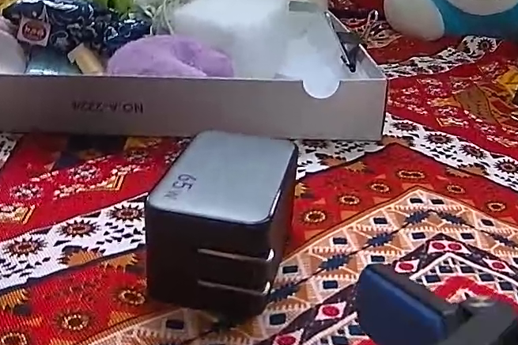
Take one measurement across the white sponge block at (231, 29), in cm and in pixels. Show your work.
Real size ≈ 7.6 cm
Edges: (172, 21), (288, 37)
Apparent size = √((288 − 172)² + (37 − 21)²) = 117 px
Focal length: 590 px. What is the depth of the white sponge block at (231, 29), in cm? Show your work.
Distance = focal length × real size ÷ apparent size = 590 × 7.6 ÷ 117 = 38.3 cm
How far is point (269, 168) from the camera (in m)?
0.208
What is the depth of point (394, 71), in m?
0.424
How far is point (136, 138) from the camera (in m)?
0.316
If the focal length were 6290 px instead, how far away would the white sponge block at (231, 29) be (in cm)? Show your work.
Distance = focal length × real size ÷ apparent size = 6290 × 7.6 ÷ 117 = 408.6 cm
